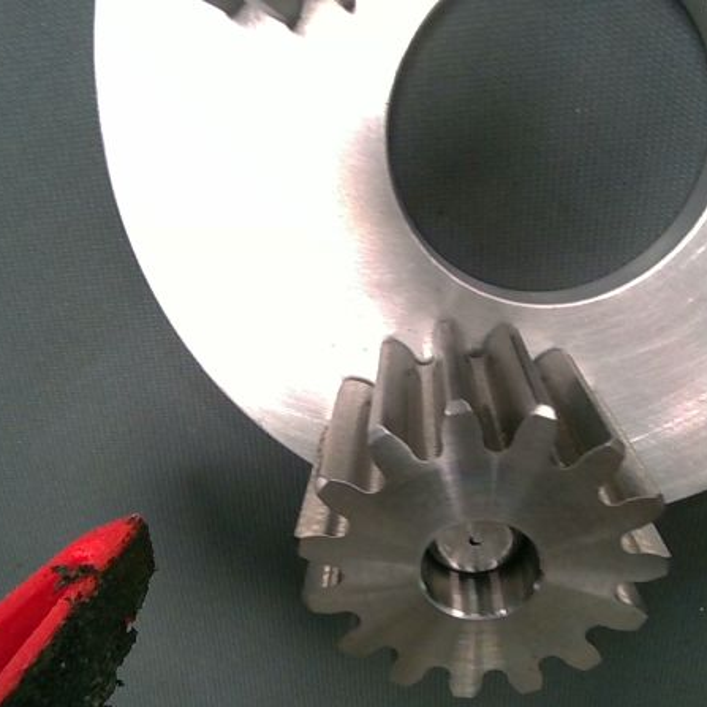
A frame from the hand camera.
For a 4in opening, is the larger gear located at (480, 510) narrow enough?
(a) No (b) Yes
b
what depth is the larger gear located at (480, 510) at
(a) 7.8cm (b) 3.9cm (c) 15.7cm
a
